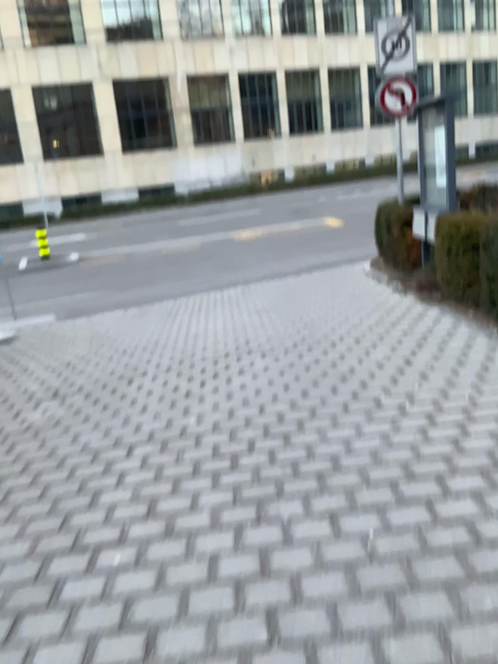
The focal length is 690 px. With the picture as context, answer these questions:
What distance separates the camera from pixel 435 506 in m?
2.88

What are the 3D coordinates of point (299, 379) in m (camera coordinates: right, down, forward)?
(0.36, 0.34, 4.92)

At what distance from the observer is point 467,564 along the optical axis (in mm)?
2447

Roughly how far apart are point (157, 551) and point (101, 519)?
0.48 metres

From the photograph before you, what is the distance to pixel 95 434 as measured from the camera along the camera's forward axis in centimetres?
441

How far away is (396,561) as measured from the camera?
252cm

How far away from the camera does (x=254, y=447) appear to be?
379cm

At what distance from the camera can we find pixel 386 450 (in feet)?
11.6

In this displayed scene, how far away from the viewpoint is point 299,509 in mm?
3011

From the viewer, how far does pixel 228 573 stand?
2.57m

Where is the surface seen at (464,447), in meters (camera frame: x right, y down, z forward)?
(1.07, 0.57, 3.45)

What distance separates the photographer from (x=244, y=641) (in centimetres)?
217

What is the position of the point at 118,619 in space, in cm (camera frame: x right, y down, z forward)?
(-45, 99, 237)

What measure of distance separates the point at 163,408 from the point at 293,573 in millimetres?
2341
